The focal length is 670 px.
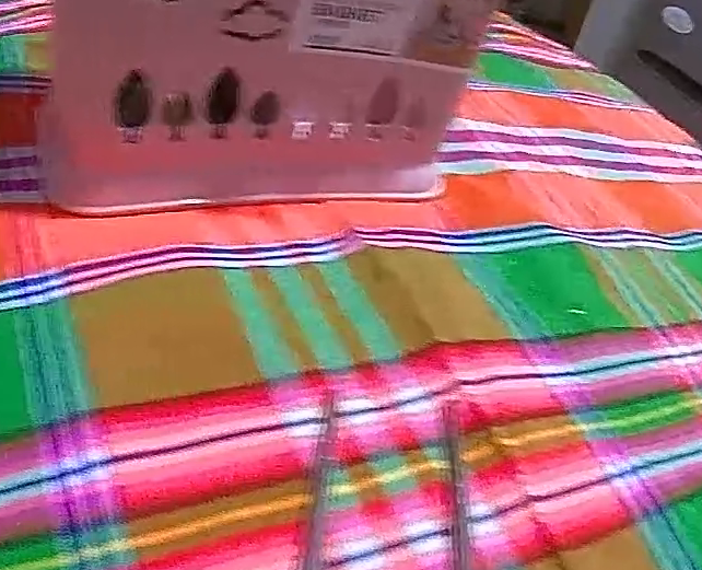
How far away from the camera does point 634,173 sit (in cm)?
33.8

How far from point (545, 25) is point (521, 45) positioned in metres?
3.58

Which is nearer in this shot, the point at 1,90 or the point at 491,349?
the point at 491,349

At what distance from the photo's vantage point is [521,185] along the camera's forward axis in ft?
0.94

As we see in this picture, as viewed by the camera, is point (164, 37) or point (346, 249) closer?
point (164, 37)

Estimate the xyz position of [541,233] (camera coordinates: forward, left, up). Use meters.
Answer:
(0.257, -0.074, 0.023)

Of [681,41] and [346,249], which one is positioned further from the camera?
[681,41]

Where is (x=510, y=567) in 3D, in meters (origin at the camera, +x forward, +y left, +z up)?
(0.142, -0.038, -0.063)

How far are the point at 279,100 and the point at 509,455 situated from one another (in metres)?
0.13

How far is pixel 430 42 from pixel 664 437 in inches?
5.73

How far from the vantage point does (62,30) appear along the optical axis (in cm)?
17.2

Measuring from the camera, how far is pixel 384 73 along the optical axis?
0.719 ft

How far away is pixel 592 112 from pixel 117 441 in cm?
35.0

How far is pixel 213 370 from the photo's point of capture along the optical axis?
16.4cm

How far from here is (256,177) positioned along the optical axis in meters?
0.23

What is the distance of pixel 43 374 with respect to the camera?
0.493 feet

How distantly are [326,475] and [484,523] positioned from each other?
0.04 meters

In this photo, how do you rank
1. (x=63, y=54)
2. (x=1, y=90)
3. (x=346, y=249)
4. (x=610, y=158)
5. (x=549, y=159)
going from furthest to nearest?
(x=610, y=158), (x=549, y=159), (x=1, y=90), (x=346, y=249), (x=63, y=54)

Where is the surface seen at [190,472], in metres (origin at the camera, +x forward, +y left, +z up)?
(0.141, 0.035, -0.041)

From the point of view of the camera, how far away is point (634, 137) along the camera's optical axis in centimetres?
38.1

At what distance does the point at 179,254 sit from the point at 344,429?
2.90 inches

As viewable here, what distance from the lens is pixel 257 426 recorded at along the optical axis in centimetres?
15.5

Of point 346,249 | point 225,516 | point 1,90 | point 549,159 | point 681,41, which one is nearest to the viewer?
point 225,516
